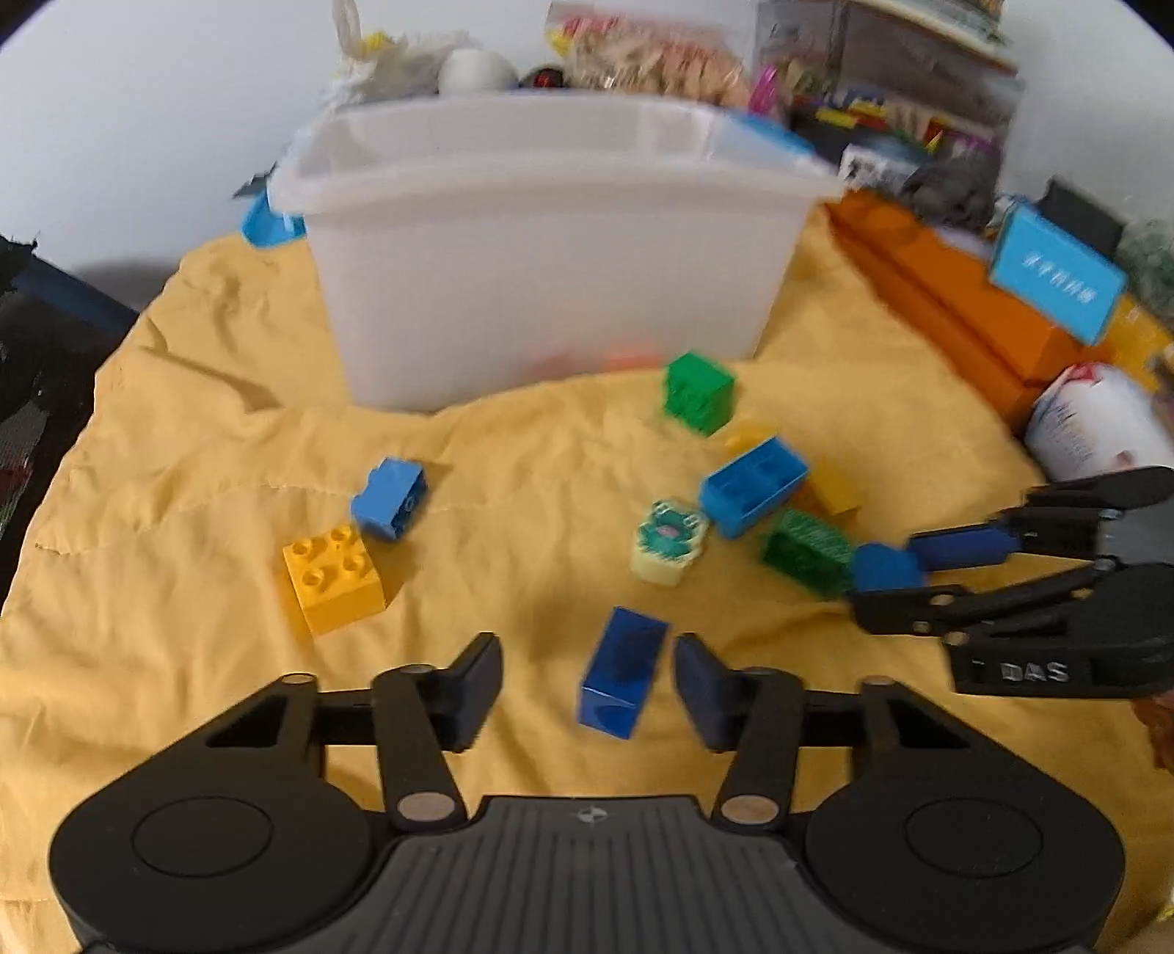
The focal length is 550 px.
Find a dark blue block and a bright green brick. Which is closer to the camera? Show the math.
Dark blue block: pixel (624, 679), depth ≈ 15.1 cm
Bright green brick: pixel (697, 389), depth ≈ 24.6 cm
Compare the depths: 15.1 < 24.6
Answer: dark blue block
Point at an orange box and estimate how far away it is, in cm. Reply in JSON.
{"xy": [954, 309], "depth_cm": 32.4}
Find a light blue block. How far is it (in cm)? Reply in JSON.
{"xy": [389, 495], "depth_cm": 20.4}
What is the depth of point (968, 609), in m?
0.134
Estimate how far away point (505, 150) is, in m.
0.284
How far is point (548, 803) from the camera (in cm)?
6.2
